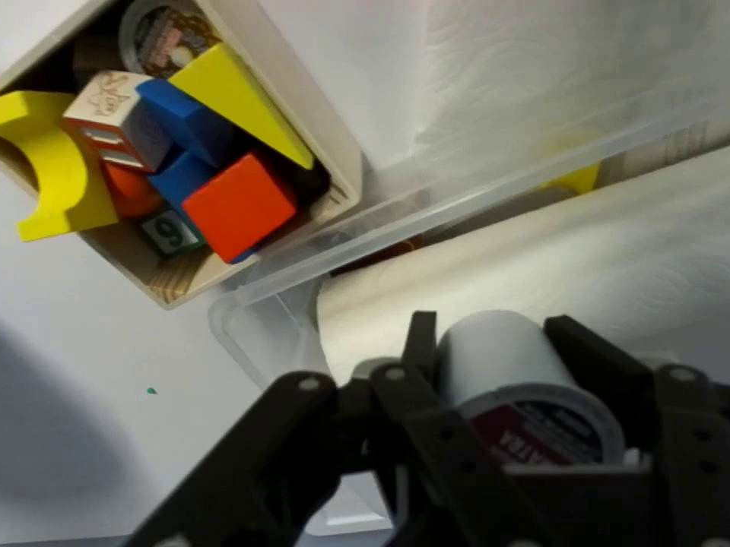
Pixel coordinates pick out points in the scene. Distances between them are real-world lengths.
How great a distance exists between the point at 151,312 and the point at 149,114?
19.3cm

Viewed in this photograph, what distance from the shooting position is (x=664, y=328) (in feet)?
0.93

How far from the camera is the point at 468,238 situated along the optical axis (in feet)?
1.01

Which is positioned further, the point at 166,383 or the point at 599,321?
the point at 166,383

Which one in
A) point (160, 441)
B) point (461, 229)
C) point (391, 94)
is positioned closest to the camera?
point (391, 94)

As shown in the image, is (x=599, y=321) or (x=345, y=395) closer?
(x=345, y=395)

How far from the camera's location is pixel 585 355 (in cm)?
13.6

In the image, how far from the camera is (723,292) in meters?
0.27

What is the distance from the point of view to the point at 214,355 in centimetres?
43.1

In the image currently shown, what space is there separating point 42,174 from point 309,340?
0.577ft

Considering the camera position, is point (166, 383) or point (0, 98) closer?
point (0, 98)

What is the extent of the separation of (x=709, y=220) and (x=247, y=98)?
0.22 m

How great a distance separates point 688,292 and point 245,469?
0.836 ft

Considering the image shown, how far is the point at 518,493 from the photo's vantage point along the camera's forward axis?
0.08 metres

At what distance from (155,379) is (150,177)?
9.15 inches

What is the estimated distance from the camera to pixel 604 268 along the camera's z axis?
27.5cm

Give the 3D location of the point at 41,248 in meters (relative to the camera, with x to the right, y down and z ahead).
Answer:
(-0.209, -0.016, 0.374)

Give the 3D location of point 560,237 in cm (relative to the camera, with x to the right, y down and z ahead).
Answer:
(10.1, -1.9, 28.4)

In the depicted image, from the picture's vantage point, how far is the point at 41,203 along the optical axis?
26.2 cm

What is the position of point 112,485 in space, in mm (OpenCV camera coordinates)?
(-238, 201, 540)

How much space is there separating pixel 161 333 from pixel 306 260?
224 millimetres

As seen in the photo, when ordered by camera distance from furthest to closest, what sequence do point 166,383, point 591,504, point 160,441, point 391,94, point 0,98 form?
point 160,441
point 166,383
point 391,94
point 0,98
point 591,504

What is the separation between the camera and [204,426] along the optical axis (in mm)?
481
